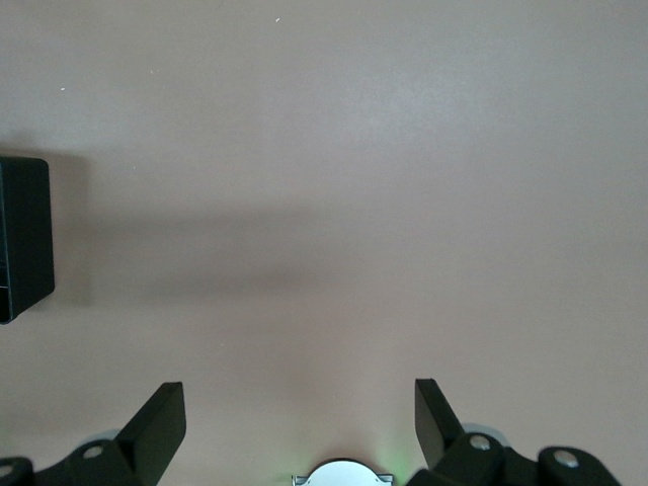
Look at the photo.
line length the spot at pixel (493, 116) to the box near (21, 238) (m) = 0.708
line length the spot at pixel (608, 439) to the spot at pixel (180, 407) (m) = 0.841
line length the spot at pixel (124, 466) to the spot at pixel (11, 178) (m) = 0.588
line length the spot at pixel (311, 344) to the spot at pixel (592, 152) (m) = 0.535
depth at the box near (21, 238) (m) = 0.557
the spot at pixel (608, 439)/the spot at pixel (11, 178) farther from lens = spot at pixel (608, 439)
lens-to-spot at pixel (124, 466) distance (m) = 0.097
